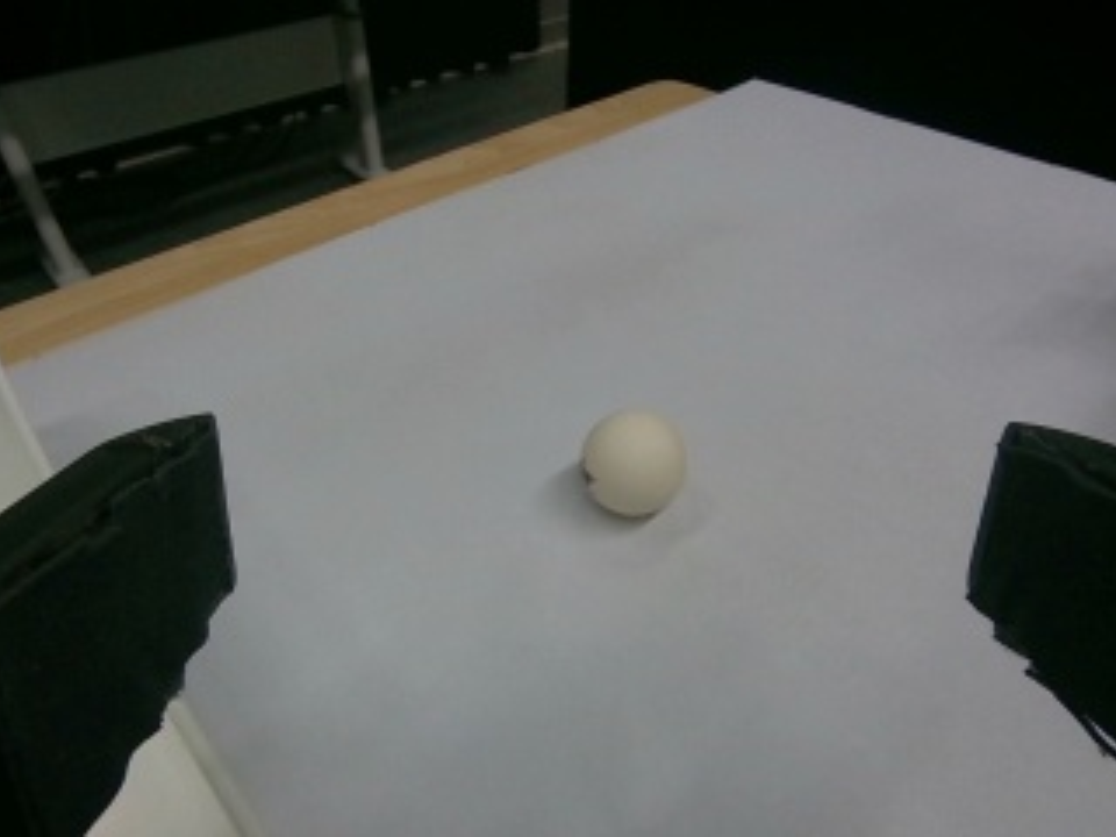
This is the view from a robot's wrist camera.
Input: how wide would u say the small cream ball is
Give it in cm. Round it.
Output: I'd say 4 centimeters.
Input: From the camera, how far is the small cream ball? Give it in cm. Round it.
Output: Close to 27 centimeters.
